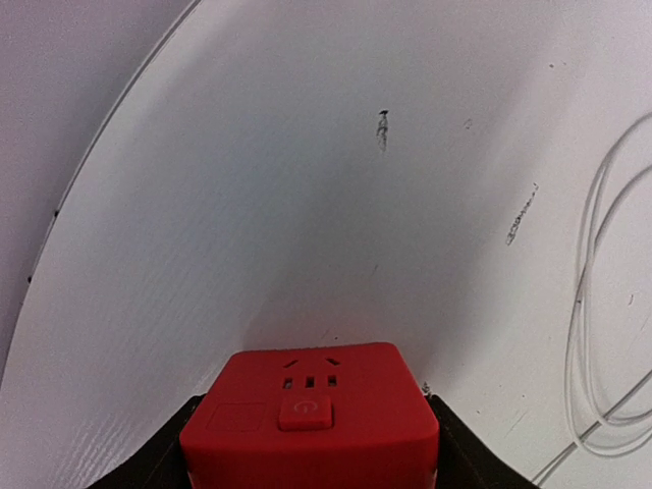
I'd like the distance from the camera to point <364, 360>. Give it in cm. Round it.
11 centimeters.
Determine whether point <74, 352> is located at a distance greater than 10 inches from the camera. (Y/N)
N.
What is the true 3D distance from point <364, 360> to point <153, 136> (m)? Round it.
0.12 meters.
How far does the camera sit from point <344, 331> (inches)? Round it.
5 inches.
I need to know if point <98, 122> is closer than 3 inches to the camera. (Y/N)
N.
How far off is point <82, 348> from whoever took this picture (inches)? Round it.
5 inches.
